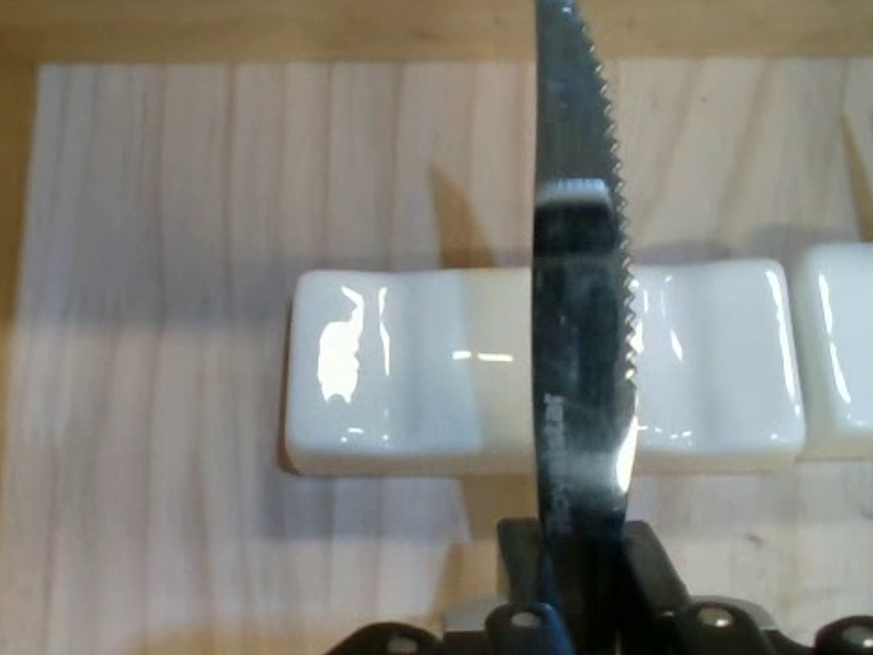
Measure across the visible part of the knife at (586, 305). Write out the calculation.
Actual span ≈ 1.5 cm
Edge pixels: (533, 305), (630, 305)
Apparent span = 630 − 533 = 97 px
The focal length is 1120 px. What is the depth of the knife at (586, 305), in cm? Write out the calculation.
Distance = focal length × actual span / apparent span = 1120 × 1.5 / 97 = 17.3 cm
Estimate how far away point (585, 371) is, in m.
0.172
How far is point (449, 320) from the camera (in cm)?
23.8
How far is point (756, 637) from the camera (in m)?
0.131
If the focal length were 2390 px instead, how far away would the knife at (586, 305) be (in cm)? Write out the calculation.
Distance = focal length × actual span / apparent span = 2390 × 1.5 / 97 = 37.0 cm
